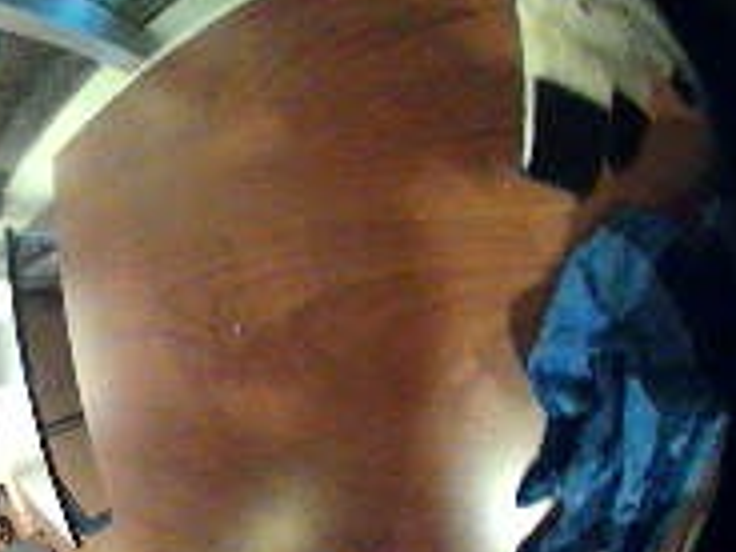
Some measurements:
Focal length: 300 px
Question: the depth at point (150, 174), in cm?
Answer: ~20.1 centimeters

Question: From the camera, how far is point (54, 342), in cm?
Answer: ~132.8 centimeters

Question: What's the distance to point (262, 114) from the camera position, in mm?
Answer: ~184 millimeters

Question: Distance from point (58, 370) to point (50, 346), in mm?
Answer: ~210 millimeters

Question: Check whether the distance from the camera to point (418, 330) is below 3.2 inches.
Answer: no

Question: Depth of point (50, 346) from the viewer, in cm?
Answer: ~130.0 centimeters

